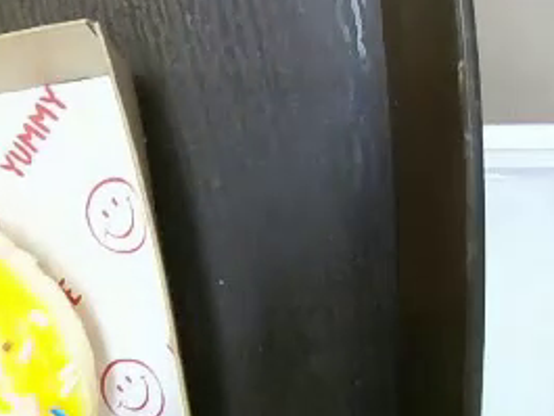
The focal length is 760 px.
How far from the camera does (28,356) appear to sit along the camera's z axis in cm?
15.0

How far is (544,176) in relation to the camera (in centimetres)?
34.2

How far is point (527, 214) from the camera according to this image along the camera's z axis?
351 mm

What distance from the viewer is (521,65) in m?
0.351

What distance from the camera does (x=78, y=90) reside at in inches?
6.23

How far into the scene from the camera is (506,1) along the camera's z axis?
1.142 feet
